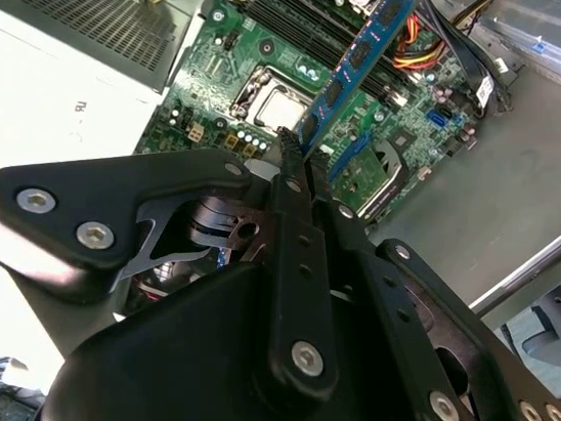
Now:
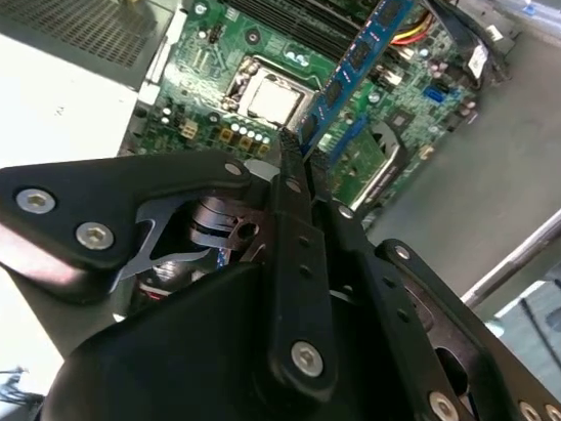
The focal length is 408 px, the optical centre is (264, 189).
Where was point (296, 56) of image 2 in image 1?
[307, 71]
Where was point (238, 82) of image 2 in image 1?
[248, 90]
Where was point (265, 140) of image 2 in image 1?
[269, 149]
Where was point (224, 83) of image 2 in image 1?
[235, 90]
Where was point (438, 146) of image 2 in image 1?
[436, 169]
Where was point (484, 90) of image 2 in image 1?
[487, 119]
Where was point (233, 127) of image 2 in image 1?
[239, 134]
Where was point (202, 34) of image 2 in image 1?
[218, 40]
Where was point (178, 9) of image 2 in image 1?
[196, 14]
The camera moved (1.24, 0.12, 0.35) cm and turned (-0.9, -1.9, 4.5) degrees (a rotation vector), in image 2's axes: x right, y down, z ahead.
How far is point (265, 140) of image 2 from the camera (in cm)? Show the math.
In image 1: (269, 149)
Lens distortion: small
With the camera's turn undone = (269, 149) rotated by (0.9, 1.9, -4.5) degrees = (279, 142)
Shift in x = 279 - 265 = 14 px
Pixels from centre = 279 - 264 = 15 px
Depth = (focal length * move right - pixels from centre * move ahead) / shift = (408 * 1.24 - 15 * 0.35) / 14 = (505.92 - 5.25) / 14 = 500.67 / 14 = 35.8 cm
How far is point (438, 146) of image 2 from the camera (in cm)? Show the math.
In image 1: (436, 169)
Lens distortion: small
With the camera's turn undone = (436, 169) rotated by (0.9, 1.9, -4.5) degrees = (450, 148)
Shift in x = 450 - 438 = 12 px
Pixels from centre = 450 - 264 = 186 px
Depth = (focal length * move right - pixels from centre * move ahead) / shift = (408 * 1.24 - 186 * 0.35) / 12 = (505.92 - 65.1) / 12 = 440.82 / 12 = 36.7 cm
